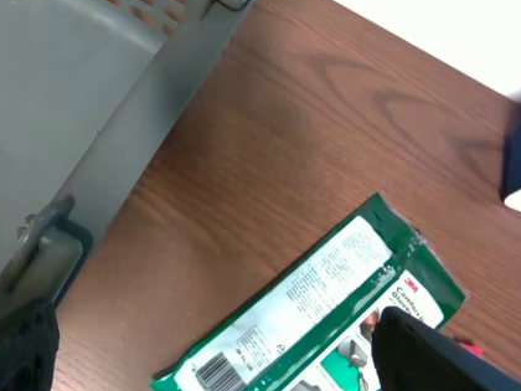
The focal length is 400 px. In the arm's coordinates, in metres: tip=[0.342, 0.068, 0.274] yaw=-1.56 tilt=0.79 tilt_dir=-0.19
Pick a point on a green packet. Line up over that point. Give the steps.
Green packet: at (285, 356)
Spot straight below the gripper: (145, 319)
Error right in the image ≈ 0.125 m
Error up in the image ≈ -0.031 m
Image right, in the arm's axes = (cos(yaw), sin(yaw)) = (cos(-1.56), sin(-1.56)) = (0.011, -1.000)
Image up, in the arm's axes = (-sin(yaw), cos(yaw)) = (1.000, 0.011)
Move = error right * image right + error up * image up = 0.125 * (0.011, -1.000) + (-0.031) * (1.000, 0.011) = (-0.030, -0.125) m
Target = tip + move = (0.342, 0.068) + (-0.030, -0.125) = (0.312, -0.057) m
Length of the move = sqrt((-0.030)^2 + (-0.125)^2) = 0.129 m
Lined up before moving (within 0.02 m)? 0.129 >= 0.02, so no
